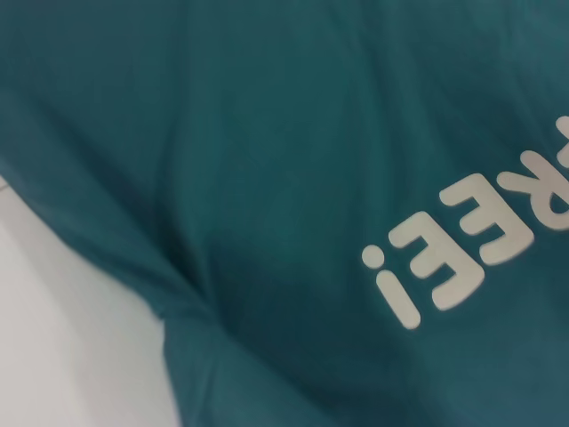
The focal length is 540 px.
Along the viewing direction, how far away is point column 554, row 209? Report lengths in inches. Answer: About 12.7 in.
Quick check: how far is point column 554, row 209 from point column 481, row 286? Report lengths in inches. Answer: About 2.6 in.
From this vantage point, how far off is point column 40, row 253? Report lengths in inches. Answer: About 13.0 in.
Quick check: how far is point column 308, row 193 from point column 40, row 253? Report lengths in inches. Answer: About 6.5 in.
